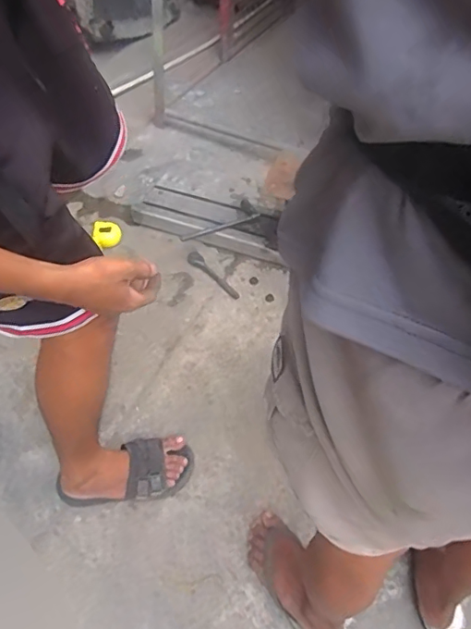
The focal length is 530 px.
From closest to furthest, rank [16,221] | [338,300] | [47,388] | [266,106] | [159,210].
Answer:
[338,300], [16,221], [47,388], [159,210], [266,106]

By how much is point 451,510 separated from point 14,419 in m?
1.05

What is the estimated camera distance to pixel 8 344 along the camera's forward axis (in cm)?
125.9

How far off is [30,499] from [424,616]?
2.472ft

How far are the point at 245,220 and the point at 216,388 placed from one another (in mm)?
524

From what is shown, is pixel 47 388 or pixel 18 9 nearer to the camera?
pixel 18 9

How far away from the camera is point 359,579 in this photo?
56.4 cm

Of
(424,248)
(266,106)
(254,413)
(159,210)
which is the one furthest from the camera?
(266,106)

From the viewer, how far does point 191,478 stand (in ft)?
3.53

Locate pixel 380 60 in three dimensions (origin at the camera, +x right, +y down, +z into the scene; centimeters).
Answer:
(4.1, -7.2, 15.2)

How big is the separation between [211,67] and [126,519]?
1.75 metres

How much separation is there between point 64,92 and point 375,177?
1.896 feet

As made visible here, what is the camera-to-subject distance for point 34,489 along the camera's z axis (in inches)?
41.45

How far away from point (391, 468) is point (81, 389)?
1.745 feet

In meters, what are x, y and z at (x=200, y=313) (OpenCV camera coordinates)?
(-0.090, -0.002, 1.369)

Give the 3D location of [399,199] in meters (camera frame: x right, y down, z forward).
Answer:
(0.062, -0.043, 0.201)

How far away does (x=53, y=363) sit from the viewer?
28.91 inches

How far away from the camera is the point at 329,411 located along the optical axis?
1.056 feet

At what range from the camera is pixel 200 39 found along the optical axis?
243.1cm

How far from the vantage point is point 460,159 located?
6.81 inches

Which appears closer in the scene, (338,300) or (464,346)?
(464,346)

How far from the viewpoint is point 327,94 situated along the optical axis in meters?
1.80

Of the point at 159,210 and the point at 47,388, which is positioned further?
the point at 159,210
